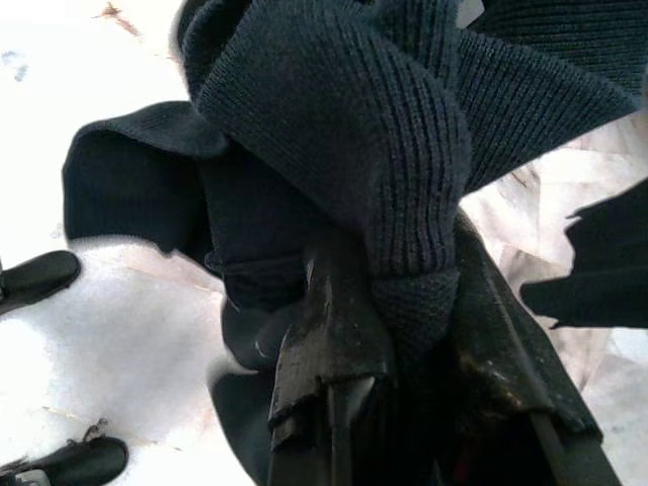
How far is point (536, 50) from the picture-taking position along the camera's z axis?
0.07 meters

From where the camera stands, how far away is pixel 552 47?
0.07m

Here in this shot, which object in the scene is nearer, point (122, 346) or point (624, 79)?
point (624, 79)

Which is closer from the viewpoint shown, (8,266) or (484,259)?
(484,259)

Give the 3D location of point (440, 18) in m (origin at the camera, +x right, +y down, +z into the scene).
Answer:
(0.016, -0.030, 0.056)

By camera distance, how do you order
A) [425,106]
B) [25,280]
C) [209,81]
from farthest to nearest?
[25,280]
[209,81]
[425,106]

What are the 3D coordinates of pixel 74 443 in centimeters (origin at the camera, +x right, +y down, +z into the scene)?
(-37.2, 30.6, 60.2)

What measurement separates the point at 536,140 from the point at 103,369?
0.71 metres

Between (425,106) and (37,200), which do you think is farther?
(37,200)

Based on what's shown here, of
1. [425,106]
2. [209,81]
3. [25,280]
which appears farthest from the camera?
[25,280]

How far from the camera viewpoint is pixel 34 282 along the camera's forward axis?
62.2 centimetres

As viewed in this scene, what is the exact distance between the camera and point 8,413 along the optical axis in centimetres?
58.0

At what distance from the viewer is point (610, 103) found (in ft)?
0.23

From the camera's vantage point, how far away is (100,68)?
2.527ft

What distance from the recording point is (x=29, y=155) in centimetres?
68.7

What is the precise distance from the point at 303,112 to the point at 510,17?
39 mm

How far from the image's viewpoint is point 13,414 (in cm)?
58.1

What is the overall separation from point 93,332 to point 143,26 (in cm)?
59.9

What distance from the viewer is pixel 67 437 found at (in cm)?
59.9

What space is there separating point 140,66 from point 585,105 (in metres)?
0.89

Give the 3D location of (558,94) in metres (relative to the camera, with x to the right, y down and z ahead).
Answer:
(0.038, -0.023, 0.067)

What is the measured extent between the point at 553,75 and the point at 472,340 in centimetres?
4.5
